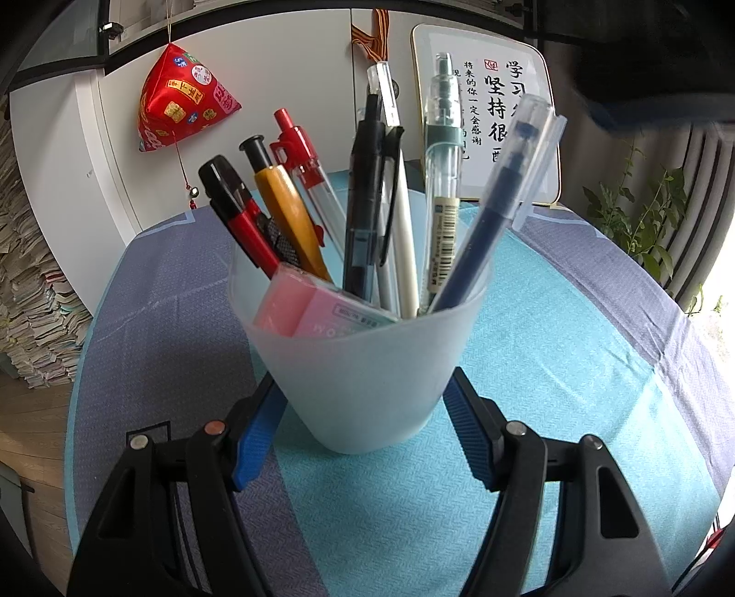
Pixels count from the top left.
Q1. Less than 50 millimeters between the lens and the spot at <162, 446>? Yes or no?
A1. no

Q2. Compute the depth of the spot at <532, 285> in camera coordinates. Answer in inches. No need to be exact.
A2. 8 inches

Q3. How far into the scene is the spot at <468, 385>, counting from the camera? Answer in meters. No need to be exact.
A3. 0.10 meters

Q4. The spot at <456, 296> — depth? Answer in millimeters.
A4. 73 millimeters

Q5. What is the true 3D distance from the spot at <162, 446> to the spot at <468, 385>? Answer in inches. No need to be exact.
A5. 4 inches

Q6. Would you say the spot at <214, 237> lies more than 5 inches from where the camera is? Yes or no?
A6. yes

